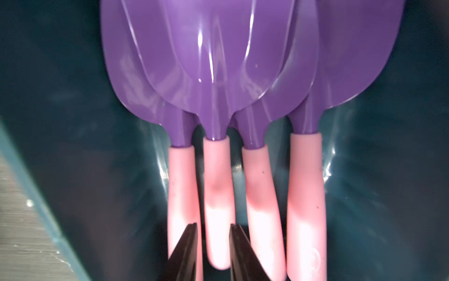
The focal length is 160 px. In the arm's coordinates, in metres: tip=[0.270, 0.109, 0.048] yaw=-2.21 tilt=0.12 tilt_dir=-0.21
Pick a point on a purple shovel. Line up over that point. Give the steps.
Purple shovel: at (359, 25)
Going straight down, the gripper lands at: (218, 229)
Offset right in the picture ≈ 0.064 m
Offset up in the picture ≈ 0.102 m
Picture right, in the arm's axes = (cos(yaw), sin(yaw)) = (cos(-2.21), sin(-2.21)) = (-0.597, -0.803)
Picture up, in the arm's axes = (-sin(yaw), cos(yaw)) = (0.803, -0.597)
Move = offset right × picture right + offset up × picture up = 0.064 × (-0.597, -0.803) + 0.102 × (0.803, -0.597) = (0.044, -0.112) m
Goal = tip + move = (0.270, 0.109) + (0.044, -0.112) = (0.314, -0.003) m
Distance to move = √(0.044² + (-0.112)²) = 0.120 m
Lined up before the move (within 0.02 m)? 0.120 ≥ 0.02, so no
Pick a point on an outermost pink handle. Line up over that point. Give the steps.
Outermost pink handle: at (306, 204)
Going straight down, the gripper lands at: (218, 229)
Offset right in the picture ≈ 0.055 m
Offset up in the picture ≈ 0.012 m
Picture right, in the arm's axes = (cos(yaw), sin(yaw)) = (cos(-2.21), sin(-2.21)) = (-0.597, -0.803)
Picture up, in the arm's axes = (-sin(yaw), cos(yaw)) = (0.803, -0.597)
Move = offset right × picture right + offset up × picture up = 0.055 × (-0.597, -0.803) + 0.012 × (0.803, -0.597) = (-0.023, -0.051) m
Goal = tip + move = (0.270, 0.109) + (-0.023, -0.051) = (0.247, 0.058) m
Distance to move = √((-0.023)² + (-0.051)²) = 0.056 m
Lined up before the move (within 0.02 m)? 0.056 ≥ 0.02, so no
